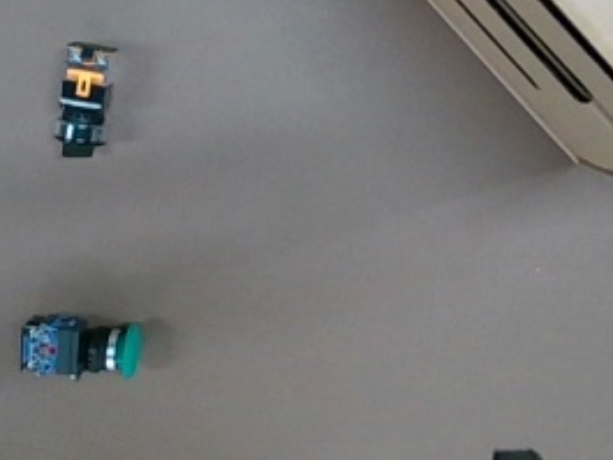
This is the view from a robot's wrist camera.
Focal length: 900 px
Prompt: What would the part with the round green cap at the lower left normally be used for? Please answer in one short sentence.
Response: It is a push button, normally pressed by hand to switch a machine or circuit.

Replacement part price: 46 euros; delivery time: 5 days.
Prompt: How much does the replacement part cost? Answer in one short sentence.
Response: The replacement part costs 46 euros.

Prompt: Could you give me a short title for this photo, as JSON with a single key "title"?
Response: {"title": "Switch Parts on a Grey Surface"}

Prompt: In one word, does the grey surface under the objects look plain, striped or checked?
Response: Plain

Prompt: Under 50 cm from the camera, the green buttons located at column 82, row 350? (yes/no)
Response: no

